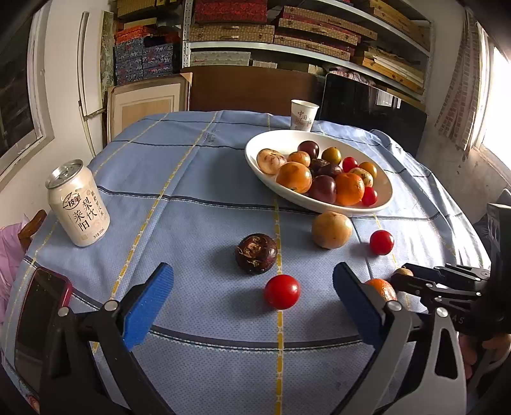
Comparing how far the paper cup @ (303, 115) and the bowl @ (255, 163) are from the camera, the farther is the paper cup.
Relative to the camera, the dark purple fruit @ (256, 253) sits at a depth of 7 inches.
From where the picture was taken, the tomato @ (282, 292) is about 6 inches away.
